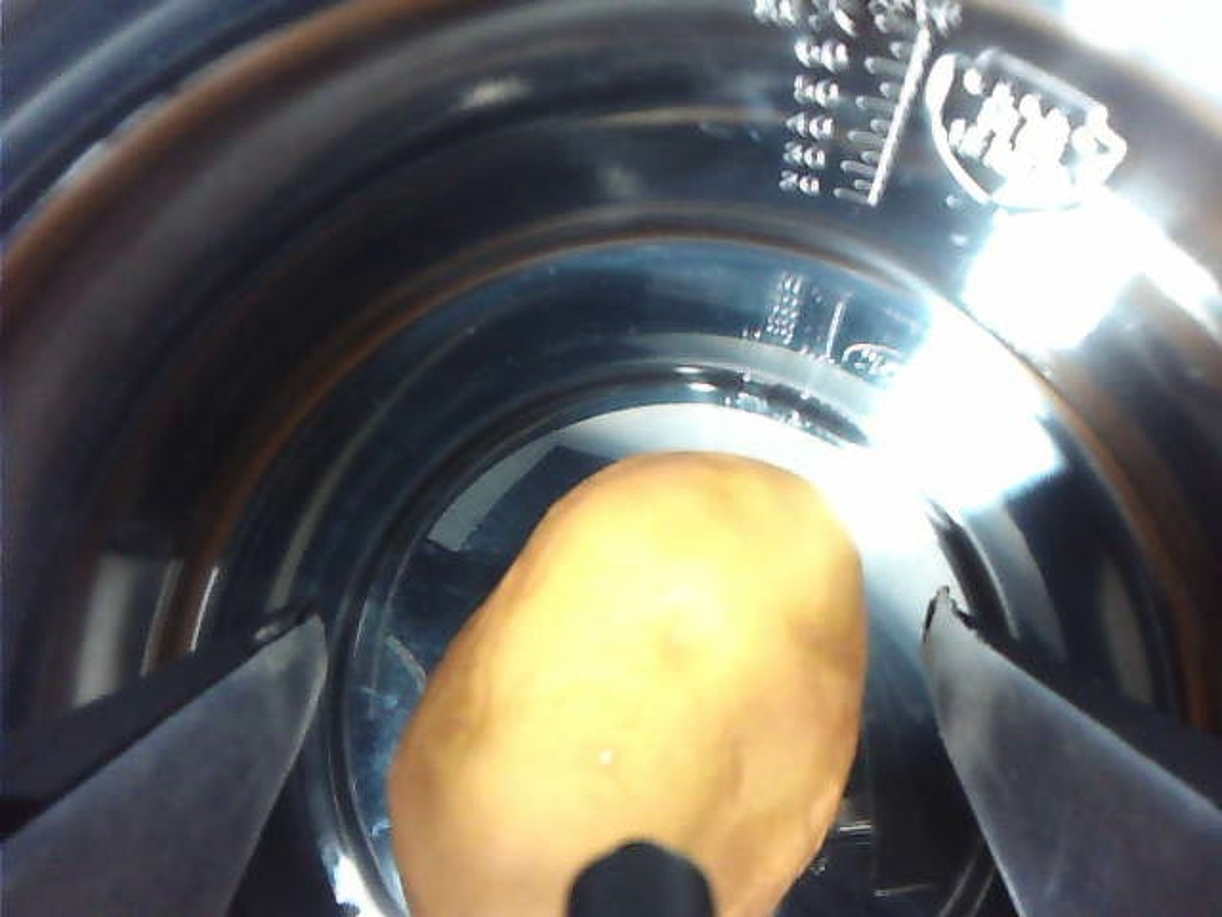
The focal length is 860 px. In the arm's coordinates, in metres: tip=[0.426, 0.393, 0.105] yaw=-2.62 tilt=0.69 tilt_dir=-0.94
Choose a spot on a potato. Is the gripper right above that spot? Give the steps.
Potato: at (655, 677)
Where the gripper would land: (625, 621)
Error right in the image ≈ 0.006 m
Error up in the image ≈ -0.010 m
Image right, in the arm's axes = (cos(yaw), sin(yaw)) = (cos(-2.62), sin(-2.62)) = (-0.867, -0.498)
Image up, in the arm's axes = (-sin(yaw), cos(yaw)) = (0.498, -0.867)
Move = error right × image right + error up × image up = 0.006 × (-0.867, -0.498) + (-0.010) × (0.498, -0.867) = (-0.010, 0.006) m
Target = tip + move = (0.426, 0.393) + (-0.010, 0.006) = (0.416, 0.399) m
Distance to move = √((-0.010)² + 0.006²) = 0.012 m
Lined up (within 0.02 m)? 0.012 < 0.02, so yes
